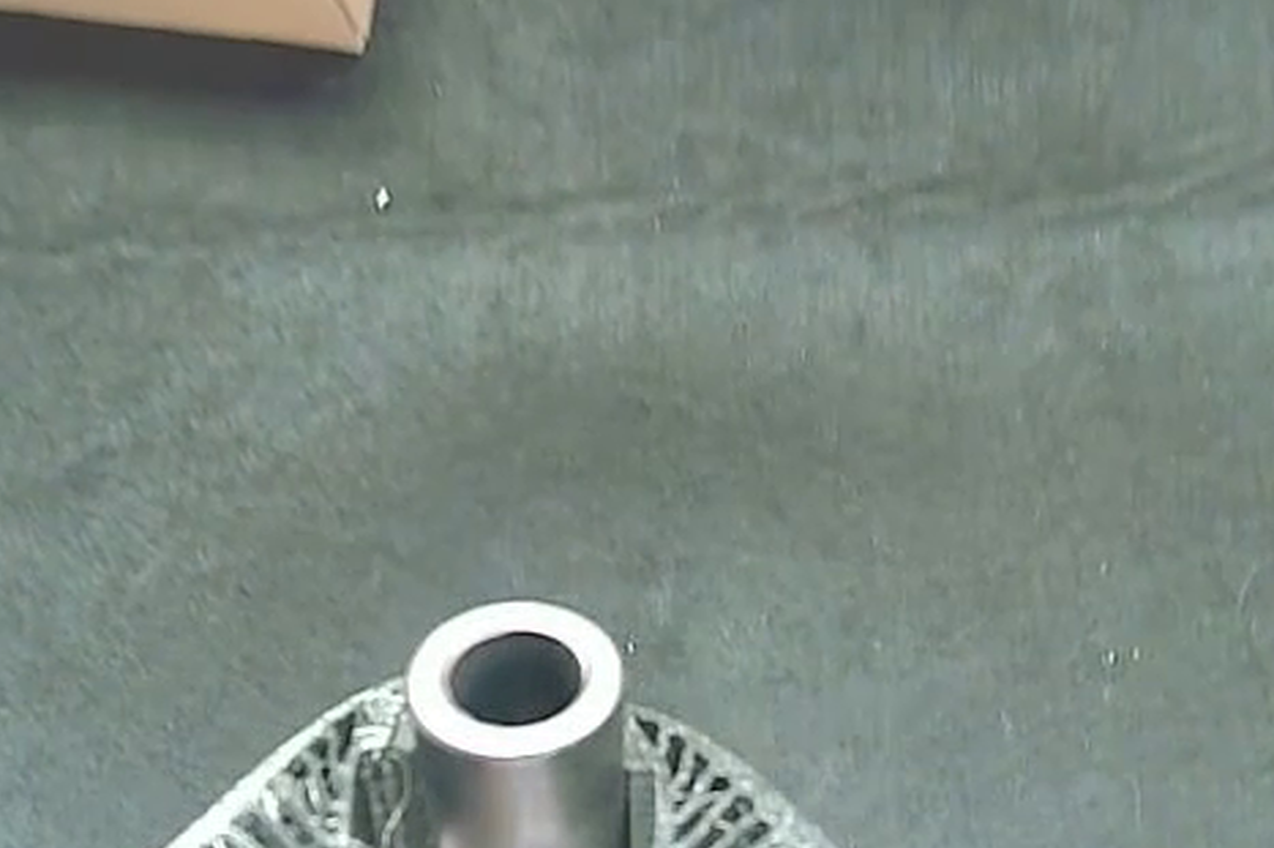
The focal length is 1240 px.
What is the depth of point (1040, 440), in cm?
28.9
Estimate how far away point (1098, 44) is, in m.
0.298
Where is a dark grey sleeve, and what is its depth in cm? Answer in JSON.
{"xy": [516, 808], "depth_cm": 11.5}
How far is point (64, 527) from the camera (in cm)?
31.8
